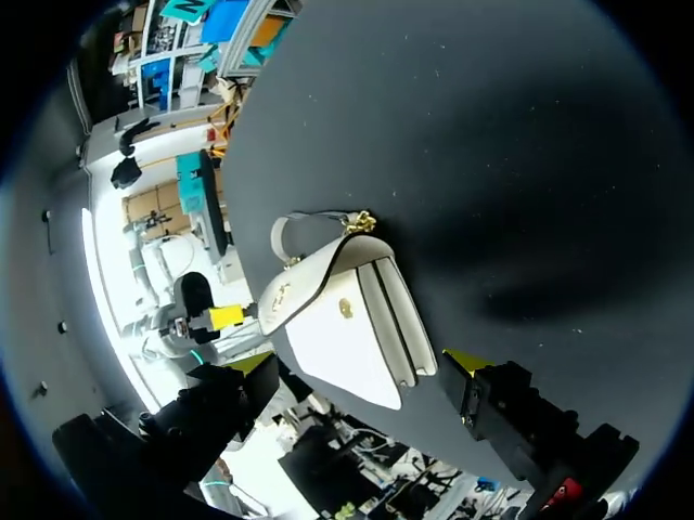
**Could you estimate how far the surface at (202, 120) is from the camera? Answer in mm. Roughly is fine.**
Roughly 2219 mm

**Which is further into the scene, the surface at (369, 251) or the surface at (512, 210)?**
The surface at (369, 251)

**Estimate the distance from the camera to the bag at (337, 326). Answer in mm. Roughly is fine.**
Roughly 193 mm

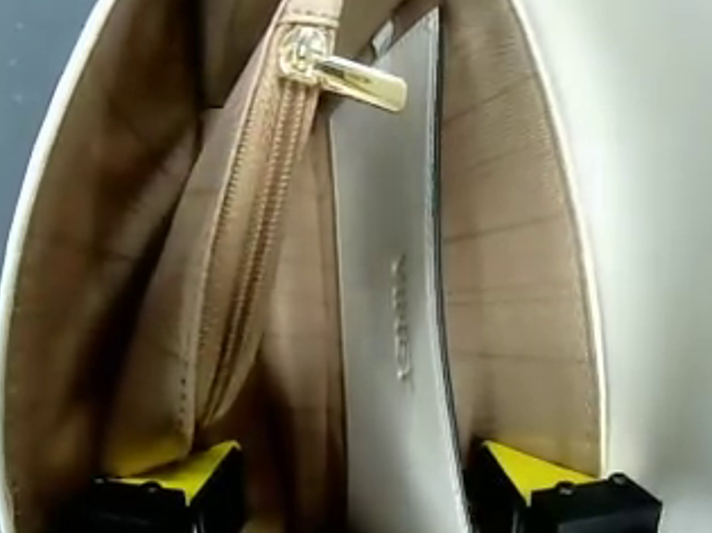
**Could you estimate how far the surface at (12, 116) is from the camera? Answer in mm. Roughly is fine.**
Roughly 159 mm

**Estimate the distance from the camera to the surface at (1, 177). Answer in mm. Roughly is fine.**
Roughly 155 mm

